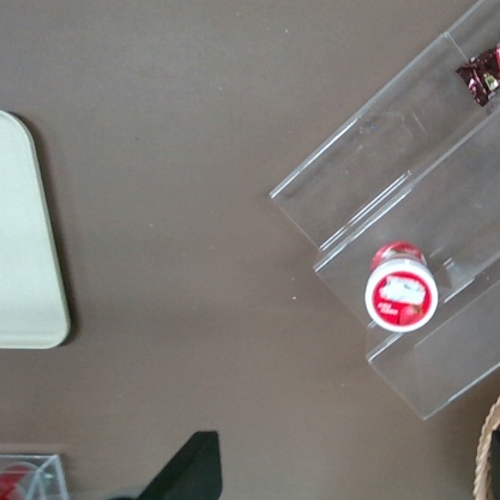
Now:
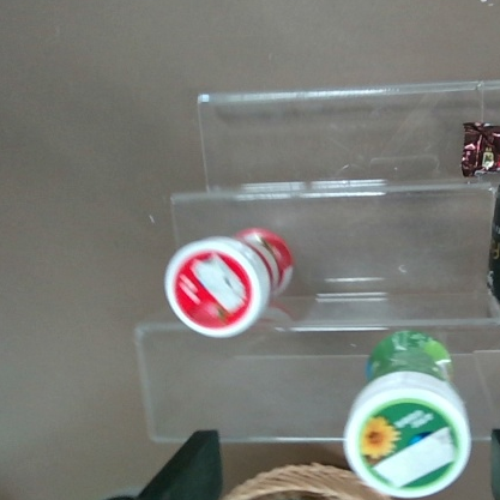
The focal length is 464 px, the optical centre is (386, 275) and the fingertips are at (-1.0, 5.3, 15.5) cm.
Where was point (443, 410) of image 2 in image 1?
out of view
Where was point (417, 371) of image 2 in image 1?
out of view
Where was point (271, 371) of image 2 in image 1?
[465, 324]
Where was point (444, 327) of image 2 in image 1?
out of view
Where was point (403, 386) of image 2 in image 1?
out of view
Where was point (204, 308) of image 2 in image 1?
[404, 314]
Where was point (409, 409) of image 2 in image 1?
out of view
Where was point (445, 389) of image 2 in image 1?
out of view
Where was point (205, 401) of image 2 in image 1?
[439, 372]
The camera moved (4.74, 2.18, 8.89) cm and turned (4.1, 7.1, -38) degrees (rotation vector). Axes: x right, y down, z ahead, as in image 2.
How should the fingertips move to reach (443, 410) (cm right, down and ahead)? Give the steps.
Match in image 1: out of view, so can't triangulate
Estimated depth ≈ 19.9 cm
Right of the camera = (x − centre x) × depth ÷ focal length = (443 − 386) × 19.9 ÷ 464 = 2.4 cm
Down from the camera = (y − centre y) × depth ÷ focal length = (410 − 275) × 19.9 ÷ 464 = 5.8 cm
Offset = (right, down, depth) − fingertips = (2.4, 5.8, 19.9) − (-1.0, 5.3, 15.5) = (3.4, 0.5, 4.4) cm
Between the fingers? no
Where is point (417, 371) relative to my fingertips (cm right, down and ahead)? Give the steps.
Match in image 1: out of view, so can't triangulate
Estimated depth ≈ 21.8 cm
Right of the camera = (x − centre x) × depth ÷ focal length = (417 − 386) × 21.8 ÷ 464 = 1.5 cm
Down from the camera = (y − centre y) × depth ÷ focal length = (371 − 275) × 21.8 ÷ 464 = 4.5 cm
Offset = (right, down, depth) − fingertips = (1.5, 4.5, 21.8) − (-1.0, 5.3, 15.5) = (2.5, -0.8, 6.3) cm
Between the fingers? no
